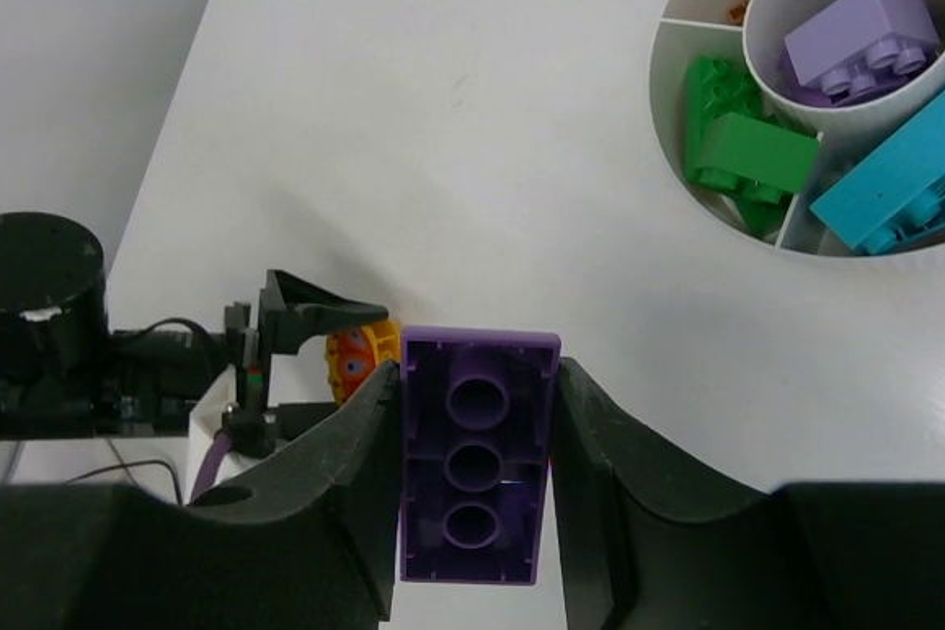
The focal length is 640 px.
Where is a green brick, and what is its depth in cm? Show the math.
Location: (759, 162)
Edge pixels: (701, 144), (805, 177)
Apparent size = √((805 - 701)² + (177 - 144)²) = 109 px
Actual size ≈ 3.7 cm
Distance = focal length · actual size / apparent size = 640 · 3.7 / 109 = 21.7 cm
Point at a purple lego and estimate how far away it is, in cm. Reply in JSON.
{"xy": [475, 384], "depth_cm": 13.7}
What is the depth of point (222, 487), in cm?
7.6
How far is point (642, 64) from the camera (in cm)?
35.9
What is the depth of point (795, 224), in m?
0.223
